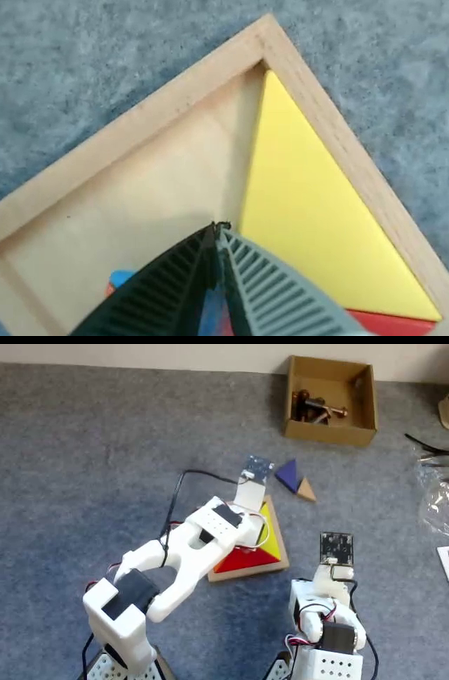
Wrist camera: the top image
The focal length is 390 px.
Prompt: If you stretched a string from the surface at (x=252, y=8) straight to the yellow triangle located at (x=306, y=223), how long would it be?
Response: About 7.0 cm.

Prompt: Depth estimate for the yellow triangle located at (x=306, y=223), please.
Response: About 12.0 cm.

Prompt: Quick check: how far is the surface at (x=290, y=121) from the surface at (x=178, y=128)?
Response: About 3.5 cm.

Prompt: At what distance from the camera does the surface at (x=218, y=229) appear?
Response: About 12.4 cm.

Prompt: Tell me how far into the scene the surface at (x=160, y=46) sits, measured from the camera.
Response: About 12.8 cm.

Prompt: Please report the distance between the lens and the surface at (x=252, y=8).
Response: About 12.8 cm.

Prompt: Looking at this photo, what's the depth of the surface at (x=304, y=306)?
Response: About 8.9 cm.

